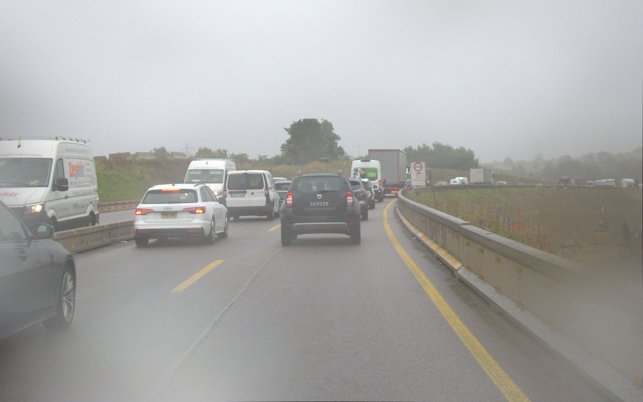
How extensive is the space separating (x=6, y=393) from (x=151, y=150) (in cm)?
1770

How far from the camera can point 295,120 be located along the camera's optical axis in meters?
25.0

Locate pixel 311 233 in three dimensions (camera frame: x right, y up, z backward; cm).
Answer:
(-17, -81, -2526)

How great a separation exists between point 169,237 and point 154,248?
0.42 m

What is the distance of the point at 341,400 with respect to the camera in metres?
7.93

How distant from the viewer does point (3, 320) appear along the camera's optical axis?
7.37 m

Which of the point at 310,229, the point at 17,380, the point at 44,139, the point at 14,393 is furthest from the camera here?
the point at 44,139

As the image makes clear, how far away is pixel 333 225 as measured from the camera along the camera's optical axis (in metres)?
25.0

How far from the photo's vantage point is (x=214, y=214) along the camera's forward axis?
25.4 metres

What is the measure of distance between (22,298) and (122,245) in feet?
64.1

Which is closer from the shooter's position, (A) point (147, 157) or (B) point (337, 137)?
(A) point (147, 157)

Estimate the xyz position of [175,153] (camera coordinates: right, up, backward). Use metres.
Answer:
(-3.17, 0.94, -25.22)

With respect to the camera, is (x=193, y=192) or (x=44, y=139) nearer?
(x=193, y=192)

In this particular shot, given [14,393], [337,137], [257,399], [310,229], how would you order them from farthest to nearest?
[337,137]
[310,229]
[257,399]
[14,393]

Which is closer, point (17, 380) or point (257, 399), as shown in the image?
point (257, 399)

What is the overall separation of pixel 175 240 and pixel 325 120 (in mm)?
4207

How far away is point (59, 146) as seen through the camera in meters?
27.2

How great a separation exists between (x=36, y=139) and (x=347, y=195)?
815 cm

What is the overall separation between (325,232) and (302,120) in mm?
2630

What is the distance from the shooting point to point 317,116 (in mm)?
24963

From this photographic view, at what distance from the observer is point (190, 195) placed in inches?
997

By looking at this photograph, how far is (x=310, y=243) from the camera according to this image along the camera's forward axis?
2513cm

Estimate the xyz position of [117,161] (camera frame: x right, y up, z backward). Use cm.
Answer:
(-442, 77, -2511)
